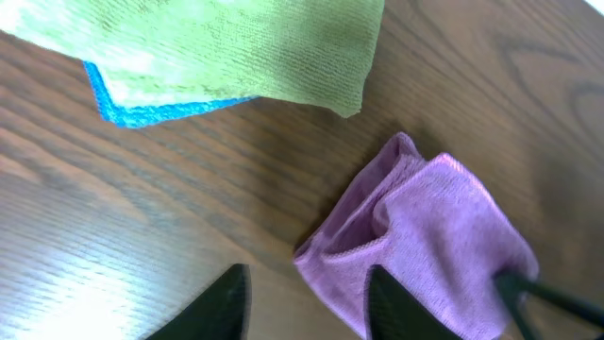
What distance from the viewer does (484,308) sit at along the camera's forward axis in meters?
0.205

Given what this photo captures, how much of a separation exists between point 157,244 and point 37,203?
0.220 feet

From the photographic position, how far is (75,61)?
177mm

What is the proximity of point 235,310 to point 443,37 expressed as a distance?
0.263m

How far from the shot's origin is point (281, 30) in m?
0.141

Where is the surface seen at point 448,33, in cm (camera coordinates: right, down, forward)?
(12.1, -11.5, 25.5)

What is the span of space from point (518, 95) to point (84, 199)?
0.345 metres

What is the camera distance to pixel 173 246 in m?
0.187

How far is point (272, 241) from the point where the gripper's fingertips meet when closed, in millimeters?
111

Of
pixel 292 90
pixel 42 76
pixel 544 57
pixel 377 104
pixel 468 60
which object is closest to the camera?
pixel 292 90

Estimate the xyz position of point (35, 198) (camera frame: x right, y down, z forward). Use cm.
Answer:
(-15.0, 1.5, 16.9)

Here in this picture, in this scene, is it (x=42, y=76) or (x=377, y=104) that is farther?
(x=377, y=104)

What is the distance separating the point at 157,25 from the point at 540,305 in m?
0.349

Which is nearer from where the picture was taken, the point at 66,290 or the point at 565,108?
the point at 66,290

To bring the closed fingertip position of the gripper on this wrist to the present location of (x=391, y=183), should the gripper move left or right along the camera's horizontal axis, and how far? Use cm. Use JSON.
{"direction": "right", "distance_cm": 5.5}

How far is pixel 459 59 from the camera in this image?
0.843 feet

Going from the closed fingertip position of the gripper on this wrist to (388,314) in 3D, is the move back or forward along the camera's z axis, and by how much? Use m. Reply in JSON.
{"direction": "back", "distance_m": 0.025}

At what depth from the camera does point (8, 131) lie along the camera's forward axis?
0.548ft

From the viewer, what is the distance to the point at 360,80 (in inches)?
6.49

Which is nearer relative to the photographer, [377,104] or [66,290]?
[66,290]

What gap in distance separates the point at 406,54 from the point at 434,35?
0.111ft

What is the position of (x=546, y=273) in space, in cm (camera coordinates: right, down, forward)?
(21.7, 9.1, 27.1)

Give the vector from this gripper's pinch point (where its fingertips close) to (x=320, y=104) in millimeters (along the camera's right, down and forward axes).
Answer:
(9, -69, 68)

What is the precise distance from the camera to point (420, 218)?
7.64 inches

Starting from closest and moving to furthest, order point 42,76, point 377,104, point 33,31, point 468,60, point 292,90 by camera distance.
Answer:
point 33,31, point 292,90, point 42,76, point 377,104, point 468,60

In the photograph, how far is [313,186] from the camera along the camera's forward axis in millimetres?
214

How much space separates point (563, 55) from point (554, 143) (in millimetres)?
88
